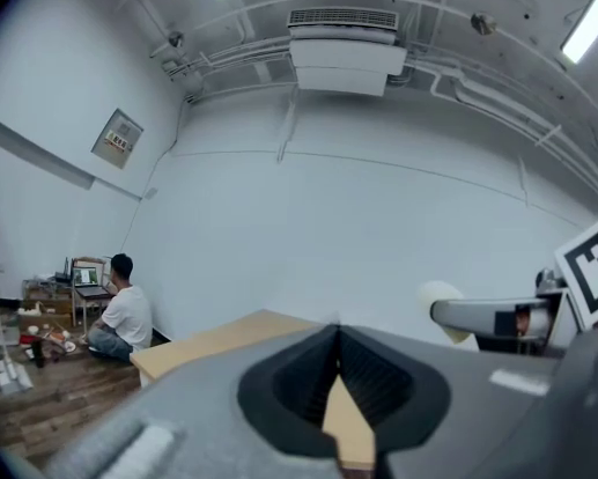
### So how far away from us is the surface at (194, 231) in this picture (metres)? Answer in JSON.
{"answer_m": 1.45}

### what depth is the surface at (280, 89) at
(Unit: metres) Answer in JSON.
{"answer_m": 1.60}

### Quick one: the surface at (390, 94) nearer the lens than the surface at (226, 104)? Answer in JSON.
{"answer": true}

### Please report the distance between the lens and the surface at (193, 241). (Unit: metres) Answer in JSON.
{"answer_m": 1.43}

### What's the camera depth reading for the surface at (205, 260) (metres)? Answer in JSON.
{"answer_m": 1.38}

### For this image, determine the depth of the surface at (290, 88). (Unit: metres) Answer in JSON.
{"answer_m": 1.58}

